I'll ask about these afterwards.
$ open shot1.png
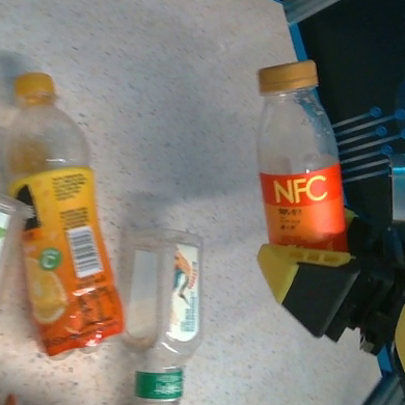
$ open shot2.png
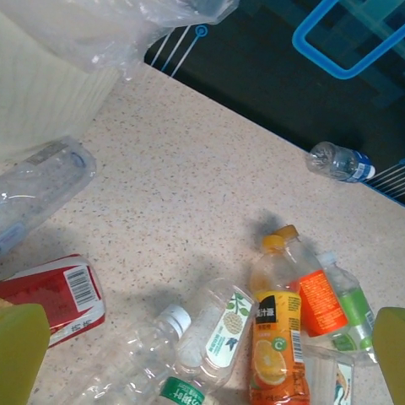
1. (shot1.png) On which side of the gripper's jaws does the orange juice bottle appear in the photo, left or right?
Left
